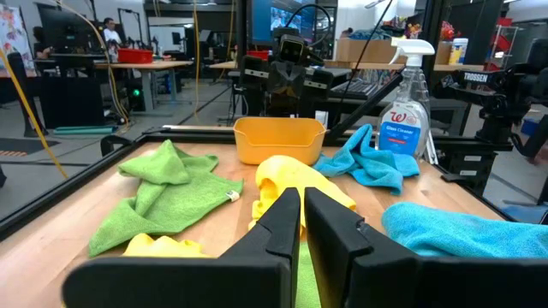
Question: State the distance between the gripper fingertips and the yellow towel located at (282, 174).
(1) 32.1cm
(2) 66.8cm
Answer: (1)

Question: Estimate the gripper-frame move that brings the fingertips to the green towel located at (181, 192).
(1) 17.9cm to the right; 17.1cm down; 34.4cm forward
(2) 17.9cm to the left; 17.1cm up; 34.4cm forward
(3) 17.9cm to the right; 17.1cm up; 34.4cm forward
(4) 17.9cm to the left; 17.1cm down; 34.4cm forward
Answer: (4)

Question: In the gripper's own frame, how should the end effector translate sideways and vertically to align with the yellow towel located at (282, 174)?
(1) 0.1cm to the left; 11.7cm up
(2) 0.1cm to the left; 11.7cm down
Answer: (2)

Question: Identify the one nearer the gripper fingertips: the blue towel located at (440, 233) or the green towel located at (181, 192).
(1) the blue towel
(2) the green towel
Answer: (1)

